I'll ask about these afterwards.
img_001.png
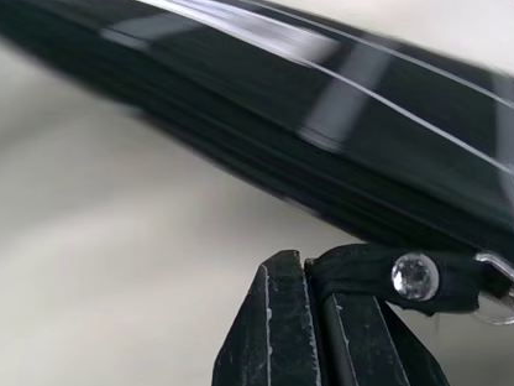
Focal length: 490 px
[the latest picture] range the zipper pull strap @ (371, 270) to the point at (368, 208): 2.7 cm
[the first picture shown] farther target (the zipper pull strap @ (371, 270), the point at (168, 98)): the point at (168, 98)
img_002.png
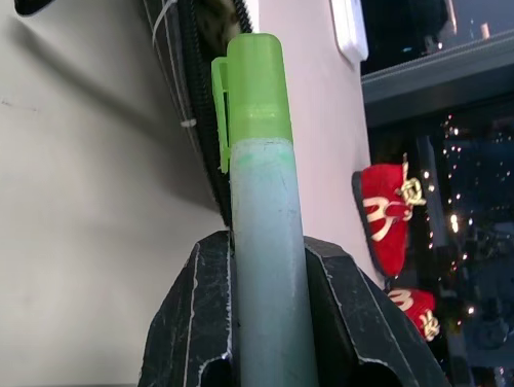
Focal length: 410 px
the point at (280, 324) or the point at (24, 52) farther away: the point at (24, 52)
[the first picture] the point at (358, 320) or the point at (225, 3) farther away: the point at (225, 3)
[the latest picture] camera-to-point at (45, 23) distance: 13.0 cm
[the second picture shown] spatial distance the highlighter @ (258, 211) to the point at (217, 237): 1.4 cm
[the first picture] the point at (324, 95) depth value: 12.6 cm
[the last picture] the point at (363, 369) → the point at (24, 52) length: 12.8 cm
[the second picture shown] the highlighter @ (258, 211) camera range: 8.4 cm
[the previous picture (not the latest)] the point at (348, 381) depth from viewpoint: 6.0 cm
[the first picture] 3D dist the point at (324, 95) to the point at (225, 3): 5.6 cm
